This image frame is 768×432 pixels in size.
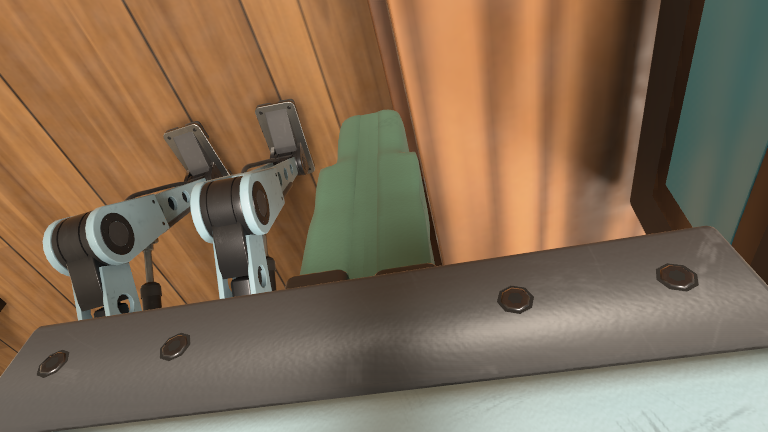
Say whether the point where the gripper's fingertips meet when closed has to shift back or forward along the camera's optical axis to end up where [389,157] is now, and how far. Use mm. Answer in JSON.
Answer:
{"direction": "back", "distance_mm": 32}

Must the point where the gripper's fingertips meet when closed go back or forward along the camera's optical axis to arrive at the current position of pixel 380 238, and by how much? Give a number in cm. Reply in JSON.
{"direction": "back", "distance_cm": 5.7}

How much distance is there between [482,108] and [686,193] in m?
0.108

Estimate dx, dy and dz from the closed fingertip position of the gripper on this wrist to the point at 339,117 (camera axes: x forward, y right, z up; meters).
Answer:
(0.894, -0.104, 0.209)

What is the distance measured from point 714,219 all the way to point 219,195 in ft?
1.885

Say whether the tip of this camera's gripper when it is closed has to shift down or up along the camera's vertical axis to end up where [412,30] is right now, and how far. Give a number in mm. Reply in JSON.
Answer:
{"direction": "up", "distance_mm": 66}

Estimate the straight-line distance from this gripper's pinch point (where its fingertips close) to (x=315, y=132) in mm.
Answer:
946

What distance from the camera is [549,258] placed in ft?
0.210

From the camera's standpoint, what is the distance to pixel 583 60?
0.768ft

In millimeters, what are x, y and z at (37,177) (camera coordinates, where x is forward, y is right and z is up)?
(1091, -865, 96)

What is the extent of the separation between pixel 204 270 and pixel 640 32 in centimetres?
132.0

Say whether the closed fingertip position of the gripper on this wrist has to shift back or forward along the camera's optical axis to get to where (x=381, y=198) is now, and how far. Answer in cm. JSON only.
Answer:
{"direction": "back", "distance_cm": 4.5}

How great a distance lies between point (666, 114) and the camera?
21.2 centimetres

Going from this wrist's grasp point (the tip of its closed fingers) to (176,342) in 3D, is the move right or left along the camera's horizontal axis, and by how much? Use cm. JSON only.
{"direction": "left", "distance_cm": 2.9}

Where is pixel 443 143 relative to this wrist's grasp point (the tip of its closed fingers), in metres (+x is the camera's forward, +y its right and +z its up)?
(0.110, 0.038, 0.017)

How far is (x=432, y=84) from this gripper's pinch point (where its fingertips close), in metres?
0.102

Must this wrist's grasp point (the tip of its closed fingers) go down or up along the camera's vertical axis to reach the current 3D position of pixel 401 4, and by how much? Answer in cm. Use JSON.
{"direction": "up", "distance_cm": 7.5}

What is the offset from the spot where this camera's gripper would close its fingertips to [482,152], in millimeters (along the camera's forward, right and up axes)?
(115, 63, 12)

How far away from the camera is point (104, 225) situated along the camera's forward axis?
652mm

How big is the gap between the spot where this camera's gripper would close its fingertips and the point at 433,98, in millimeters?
104
